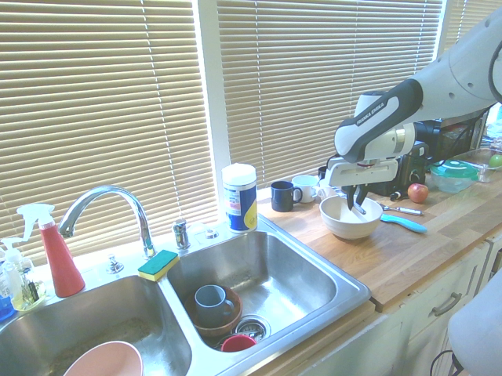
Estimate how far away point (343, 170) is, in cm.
83.5
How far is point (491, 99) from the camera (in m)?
0.45
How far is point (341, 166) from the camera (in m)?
0.82
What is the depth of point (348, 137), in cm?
65.8
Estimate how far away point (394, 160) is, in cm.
82.8
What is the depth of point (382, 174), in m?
0.86
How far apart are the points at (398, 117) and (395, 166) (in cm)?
34.3
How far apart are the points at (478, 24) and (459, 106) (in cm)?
11.2
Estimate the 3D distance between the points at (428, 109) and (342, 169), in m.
0.34
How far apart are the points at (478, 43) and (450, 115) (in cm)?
12.3
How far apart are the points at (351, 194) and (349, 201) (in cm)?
3.8
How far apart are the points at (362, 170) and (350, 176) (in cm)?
3.8
